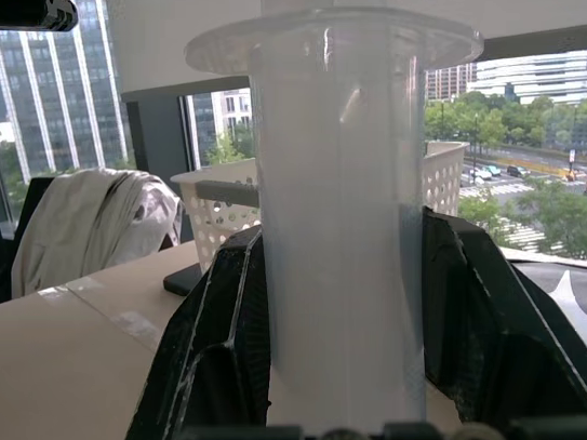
<question>Quick check: how far is the spot at pixel x=263, y=412 from the barrel at x=336, y=222 in cm? Return JSON.</question>
<answer>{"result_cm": 3.5}</answer>
<question>Relative to the spot at pixel x=224, y=336, how far back does the spot at pixel x=391, y=345 sit in cm? Return JSON.</question>
<answer>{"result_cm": 2.3}</answer>
<question>hey which is further back, the spot at pixel x=146, y=334 or the spot at pixel x=386, y=214
Return JSON.</question>
<answer>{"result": "spot at pixel x=146, y=334"}</answer>
<question>What is the distance between the camera and the barrel at x=336, y=222 in cm? Return JSON.</question>
<answer>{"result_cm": 7.9}</answer>
<question>What's the range from the camera to the spot at pixel x=382, y=127 in cm? Return JSON.</question>
<answer>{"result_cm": 7.7}</answer>
